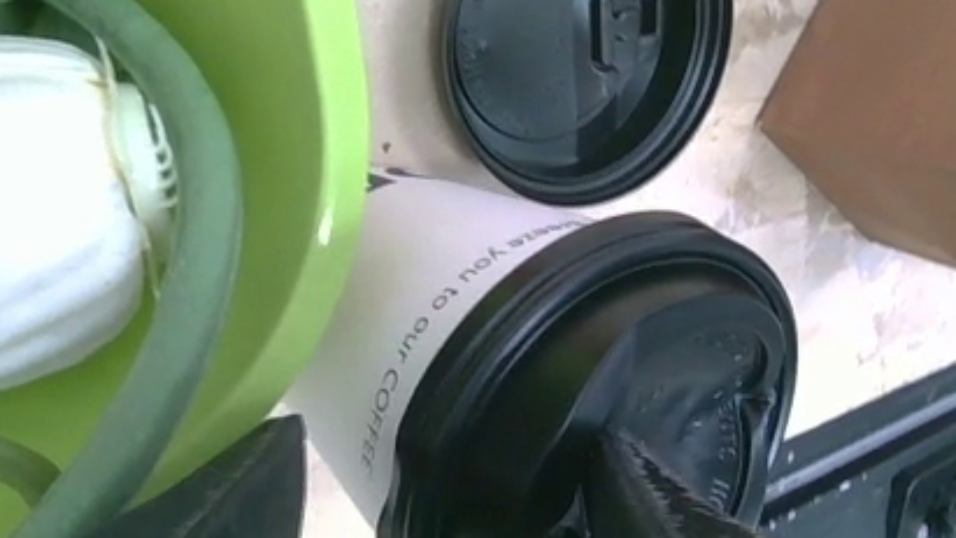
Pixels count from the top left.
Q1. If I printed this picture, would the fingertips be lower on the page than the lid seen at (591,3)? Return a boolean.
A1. True.

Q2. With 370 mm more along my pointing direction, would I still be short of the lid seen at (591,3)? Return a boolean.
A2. False

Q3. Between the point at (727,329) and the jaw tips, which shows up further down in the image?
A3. The jaw tips.

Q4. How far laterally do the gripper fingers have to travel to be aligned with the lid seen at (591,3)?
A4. Right: 36 mm.

